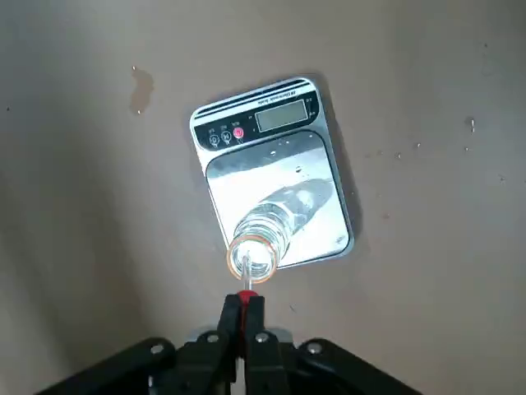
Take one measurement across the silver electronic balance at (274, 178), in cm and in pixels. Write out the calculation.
Physical span ≈ 14.1 cm
Edges: (211, 197), (334, 161)
Apparent span = √((334 - 211)² + (197 - 161)²) = 128 px
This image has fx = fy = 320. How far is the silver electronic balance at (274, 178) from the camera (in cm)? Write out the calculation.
Distance = focal length · physical span / apparent span = 320 · 14.1 / 128 = 35.2 cm
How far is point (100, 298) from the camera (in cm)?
45.1
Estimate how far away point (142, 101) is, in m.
0.381
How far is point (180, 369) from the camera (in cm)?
8.6
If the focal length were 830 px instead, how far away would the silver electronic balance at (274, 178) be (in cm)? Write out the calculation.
Distance = focal length · physical span / apparent span = 830 · 14.1 / 128 = 91.4 cm
